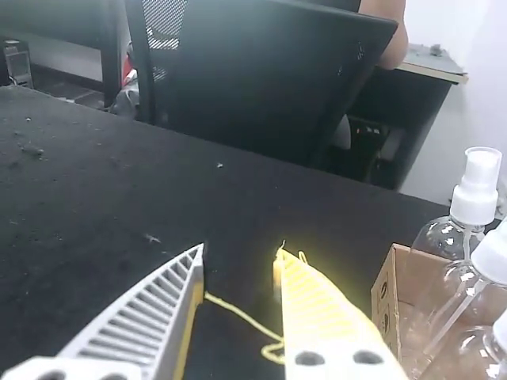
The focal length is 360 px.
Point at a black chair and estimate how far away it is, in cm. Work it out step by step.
Pixel: (261, 71)
Opposite edges: (132, 43), (355, 94)
Apparent size = √((355 - 132)² + (94 - 43)²) = 229 px
Actual size ≈ 49.0 cm
Depth = focal length × actual size / apparent size = 360 × 49.0 / 229 = 77.0 cm
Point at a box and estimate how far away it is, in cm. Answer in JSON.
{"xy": [390, 289], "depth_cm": 25.5}
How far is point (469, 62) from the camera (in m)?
1.57
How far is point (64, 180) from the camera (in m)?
0.38
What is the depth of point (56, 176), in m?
0.38
